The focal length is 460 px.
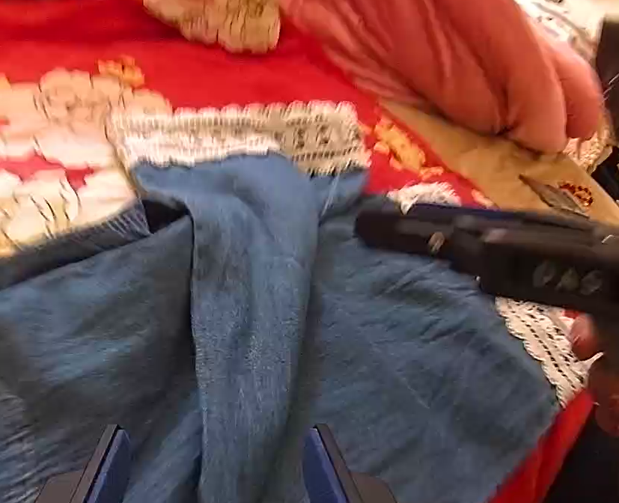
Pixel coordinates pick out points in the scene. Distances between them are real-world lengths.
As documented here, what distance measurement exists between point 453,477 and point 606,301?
0.380ft

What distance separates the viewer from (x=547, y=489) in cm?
24.4

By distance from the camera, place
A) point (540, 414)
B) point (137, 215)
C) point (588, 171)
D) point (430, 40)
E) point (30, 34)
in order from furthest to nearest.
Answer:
point (588, 171) > point (430, 40) > point (30, 34) > point (540, 414) > point (137, 215)

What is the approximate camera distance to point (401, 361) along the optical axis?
22.9 centimetres

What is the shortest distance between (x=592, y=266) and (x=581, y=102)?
0.796 meters

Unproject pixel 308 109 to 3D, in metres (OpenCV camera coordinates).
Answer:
(0.003, -0.119, 0.375)

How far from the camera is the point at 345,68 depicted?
24.07 inches

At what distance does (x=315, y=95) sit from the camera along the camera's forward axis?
1.614 feet

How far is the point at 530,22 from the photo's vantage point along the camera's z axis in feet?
1.681

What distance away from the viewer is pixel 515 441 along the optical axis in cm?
22.5

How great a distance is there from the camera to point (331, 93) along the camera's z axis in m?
0.515

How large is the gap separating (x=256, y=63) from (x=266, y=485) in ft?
1.557

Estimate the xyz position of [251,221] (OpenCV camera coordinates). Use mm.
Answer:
(-31, -16, 247)

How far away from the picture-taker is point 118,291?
16.1cm

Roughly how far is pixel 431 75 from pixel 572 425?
0.494 metres

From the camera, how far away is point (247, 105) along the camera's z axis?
434 millimetres

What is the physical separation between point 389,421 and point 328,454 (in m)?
0.104

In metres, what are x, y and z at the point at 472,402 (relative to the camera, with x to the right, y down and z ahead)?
(0.092, 0.077, 0.231)

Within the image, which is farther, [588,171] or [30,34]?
[588,171]

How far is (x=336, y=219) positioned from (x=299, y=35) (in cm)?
38.9

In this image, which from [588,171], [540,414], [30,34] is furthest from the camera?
[588,171]

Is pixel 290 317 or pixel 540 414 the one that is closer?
pixel 290 317

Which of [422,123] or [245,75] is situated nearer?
[245,75]
